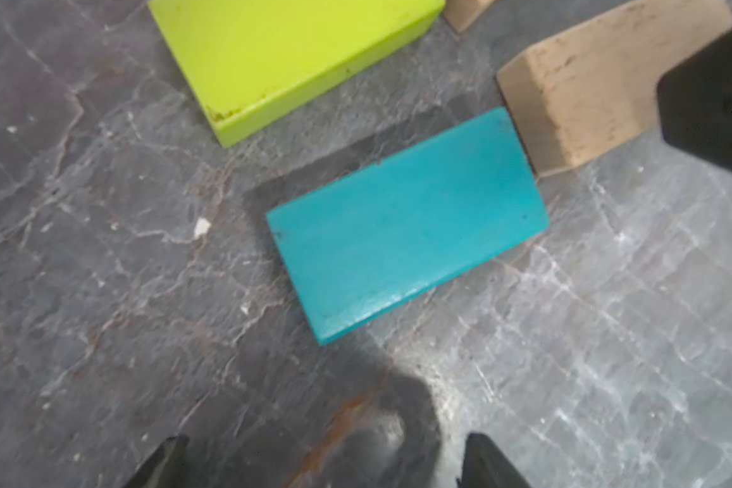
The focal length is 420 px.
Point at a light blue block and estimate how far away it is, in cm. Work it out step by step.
Pixel: (420, 216)
Edge pixels: (291, 280), (531, 171)
Apparent span = sqrt((531 - 291)**2 + (280 - 171)**2) = 264 px
Actual span ~ 6.1 cm
Distance = focal length * actual span / apparent span = 420 * 6.1 / 264 = 9.7 cm
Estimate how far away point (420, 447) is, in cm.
10.6
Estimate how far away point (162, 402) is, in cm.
9.7
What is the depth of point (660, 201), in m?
0.12
